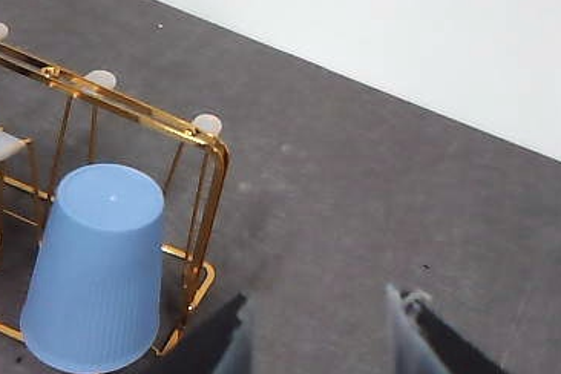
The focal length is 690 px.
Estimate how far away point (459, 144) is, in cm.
81.3
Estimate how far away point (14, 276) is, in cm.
49.1
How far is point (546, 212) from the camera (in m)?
0.76
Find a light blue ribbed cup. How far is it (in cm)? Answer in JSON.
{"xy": [92, 302], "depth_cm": 37.8}
